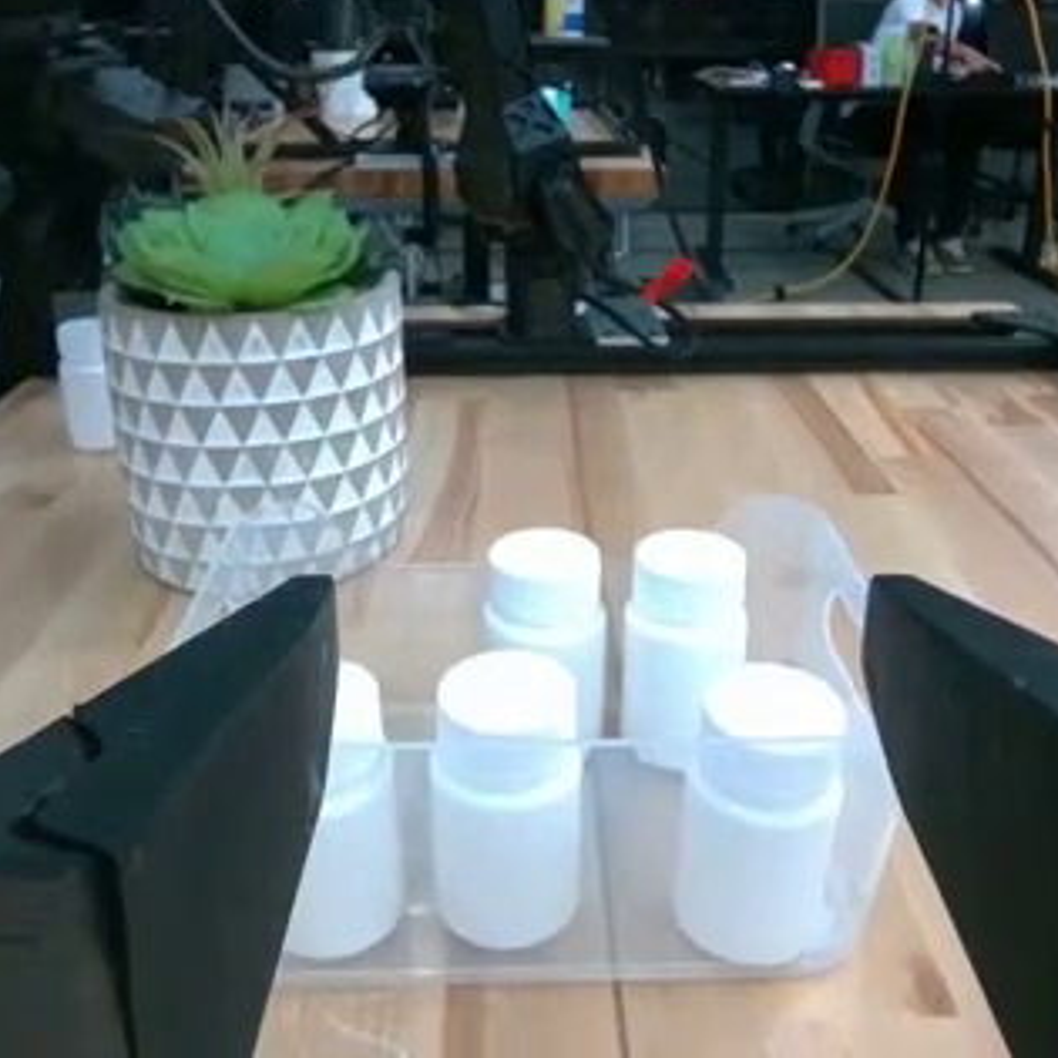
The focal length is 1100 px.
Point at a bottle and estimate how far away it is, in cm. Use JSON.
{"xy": [505, 760], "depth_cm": 25.1}
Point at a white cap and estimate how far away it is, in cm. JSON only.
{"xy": [542, 565], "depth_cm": 34.1}
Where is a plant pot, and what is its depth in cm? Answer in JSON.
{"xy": [256, 398], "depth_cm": 43.7}
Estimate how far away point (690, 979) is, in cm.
28.7
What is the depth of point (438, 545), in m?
0.523
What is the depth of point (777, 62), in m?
3.724
